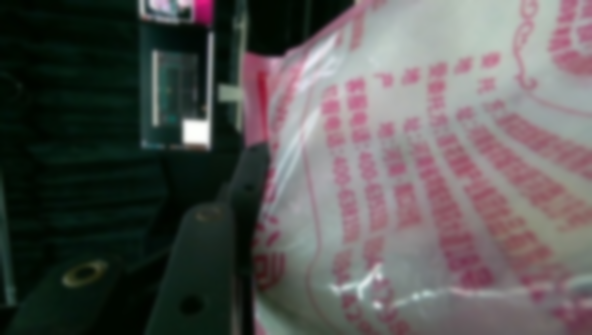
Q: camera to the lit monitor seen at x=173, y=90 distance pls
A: 2.0 m
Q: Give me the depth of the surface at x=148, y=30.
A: 2.0 m
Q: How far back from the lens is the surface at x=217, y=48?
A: 2.0 m
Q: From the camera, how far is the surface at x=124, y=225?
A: 2.5 m
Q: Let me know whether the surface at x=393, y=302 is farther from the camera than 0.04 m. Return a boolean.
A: true
